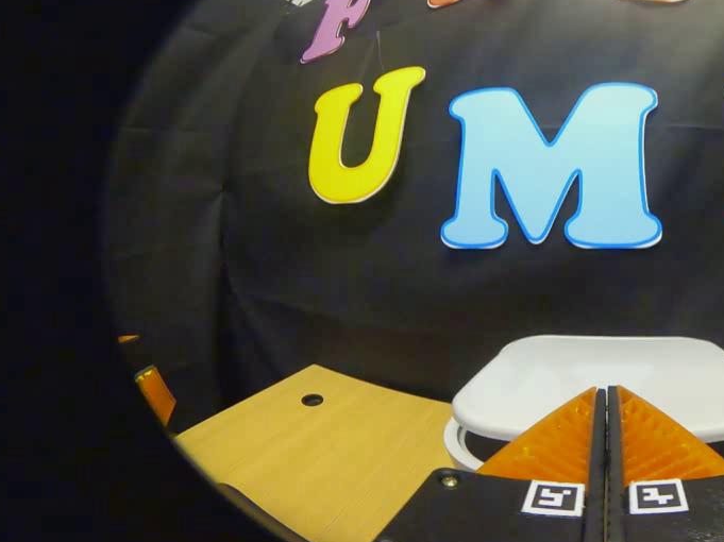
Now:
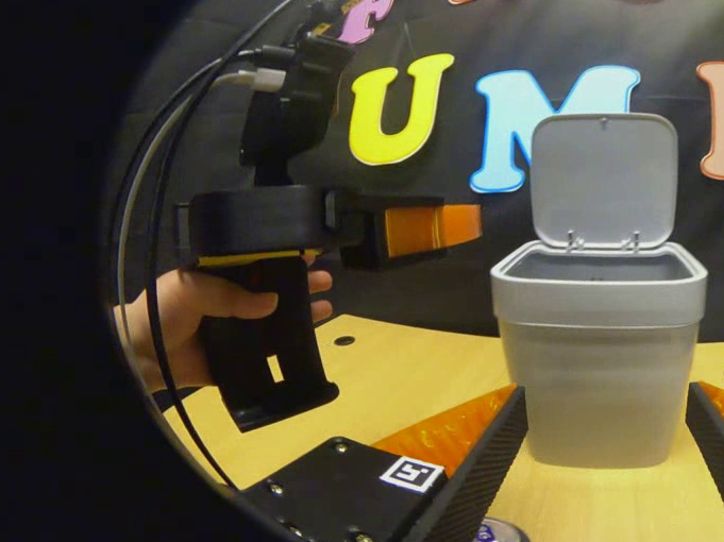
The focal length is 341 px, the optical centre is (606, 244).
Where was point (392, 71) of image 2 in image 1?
[357, 88]
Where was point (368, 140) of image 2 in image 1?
[327, 173]
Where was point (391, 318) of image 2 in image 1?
[363, 375]
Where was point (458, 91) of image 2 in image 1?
[429, 114]
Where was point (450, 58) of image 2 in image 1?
[421, 73]
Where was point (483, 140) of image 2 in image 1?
[456, 178]
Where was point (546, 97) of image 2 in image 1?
[536, 123]
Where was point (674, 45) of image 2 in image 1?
[698, 58]
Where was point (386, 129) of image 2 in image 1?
[347, 159]
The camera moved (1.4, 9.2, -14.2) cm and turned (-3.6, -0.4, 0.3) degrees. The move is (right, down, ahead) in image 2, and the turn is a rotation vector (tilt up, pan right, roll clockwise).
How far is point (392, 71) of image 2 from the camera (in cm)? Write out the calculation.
In image 1: (357, 88)
Lens distortion: too large to triangulate
Depth ≈ 62.7 cm
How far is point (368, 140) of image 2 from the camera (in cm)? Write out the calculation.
In image 1: (327, 173)
Lens distortion: too large to triangulate
Depth ≈ 65.1 cm
